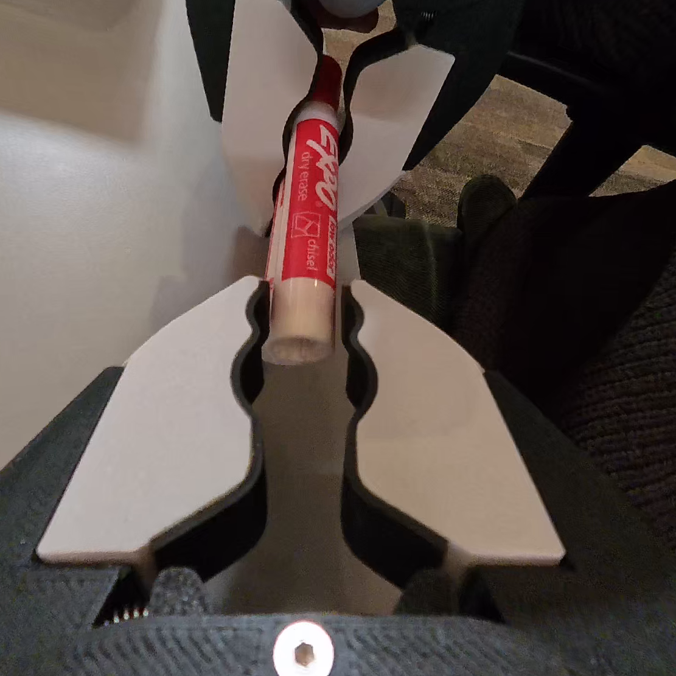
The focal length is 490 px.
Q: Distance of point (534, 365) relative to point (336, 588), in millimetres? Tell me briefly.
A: Straight line: 143 mm.
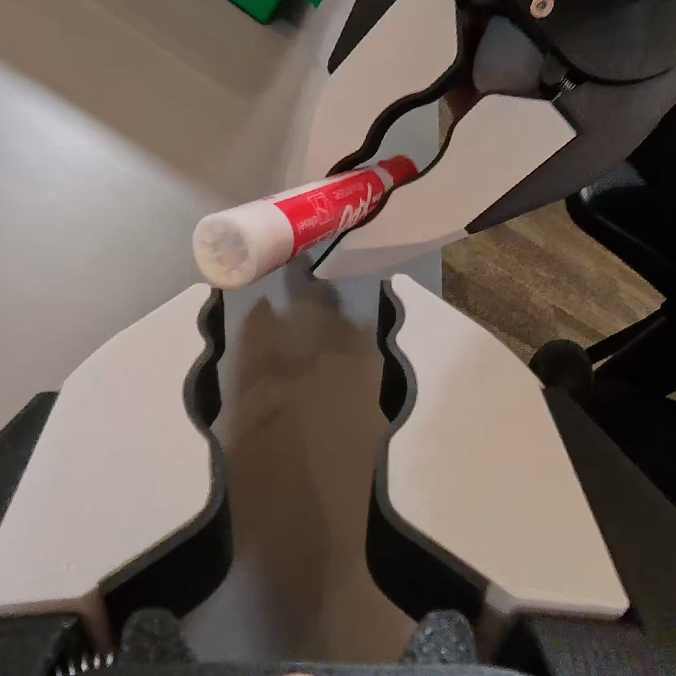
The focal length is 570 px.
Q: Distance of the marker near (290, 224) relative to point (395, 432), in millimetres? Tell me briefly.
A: Straight line: 70 mm.
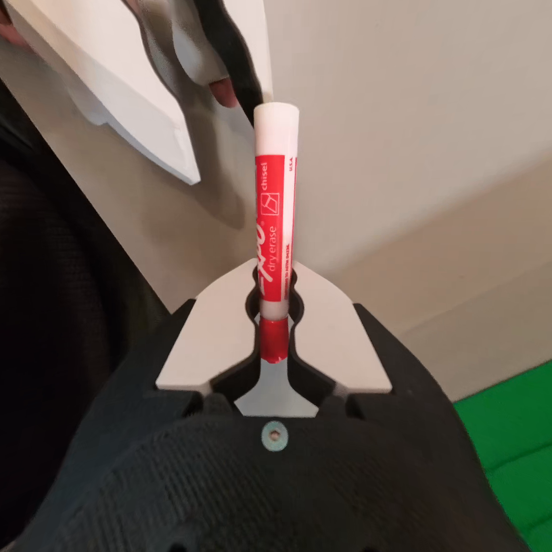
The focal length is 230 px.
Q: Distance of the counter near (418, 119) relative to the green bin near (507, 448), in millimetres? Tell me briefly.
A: Straight line: 205 mm.
